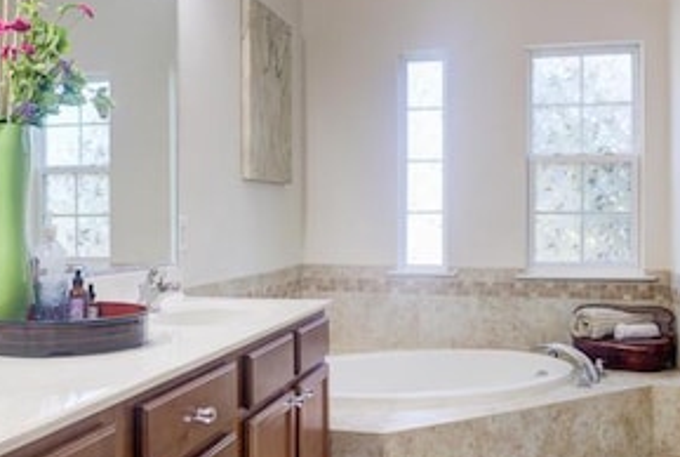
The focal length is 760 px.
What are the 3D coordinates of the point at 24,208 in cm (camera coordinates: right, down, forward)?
(-66, -4, 156)

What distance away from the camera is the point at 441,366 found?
367 centimetres

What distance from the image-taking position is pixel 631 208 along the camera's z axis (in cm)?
373

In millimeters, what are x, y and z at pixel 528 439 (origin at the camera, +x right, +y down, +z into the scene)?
(681, 763, 2792)

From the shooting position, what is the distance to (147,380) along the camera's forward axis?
1222 mm

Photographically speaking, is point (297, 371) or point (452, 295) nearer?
point (297, 371)

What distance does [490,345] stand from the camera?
147 inches

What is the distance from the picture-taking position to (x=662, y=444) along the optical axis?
3.12 metres

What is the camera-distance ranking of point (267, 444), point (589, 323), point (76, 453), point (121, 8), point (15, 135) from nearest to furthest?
point (76, 453) < point (15, 135) < point (267, 444) < point (121, 8) < point (589, 323)

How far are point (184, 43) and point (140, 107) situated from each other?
0.42 meters

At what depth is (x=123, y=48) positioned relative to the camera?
85.3 inches

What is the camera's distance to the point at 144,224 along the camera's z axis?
2.30 meters

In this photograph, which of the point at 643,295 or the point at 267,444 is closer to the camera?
the point at 267,444

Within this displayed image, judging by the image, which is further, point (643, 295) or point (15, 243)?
point (643, 295)

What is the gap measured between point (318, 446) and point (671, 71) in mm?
2452

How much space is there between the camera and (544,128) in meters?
3.80

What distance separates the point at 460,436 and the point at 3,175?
5.75ft

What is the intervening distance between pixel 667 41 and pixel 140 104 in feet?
8.49

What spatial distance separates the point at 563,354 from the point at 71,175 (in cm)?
219

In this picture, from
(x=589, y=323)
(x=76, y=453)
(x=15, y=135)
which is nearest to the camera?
(x=76, y=453)

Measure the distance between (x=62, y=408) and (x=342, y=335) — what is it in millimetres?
2896

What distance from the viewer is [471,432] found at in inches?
104

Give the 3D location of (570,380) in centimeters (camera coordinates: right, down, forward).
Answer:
(94, 62, 315)
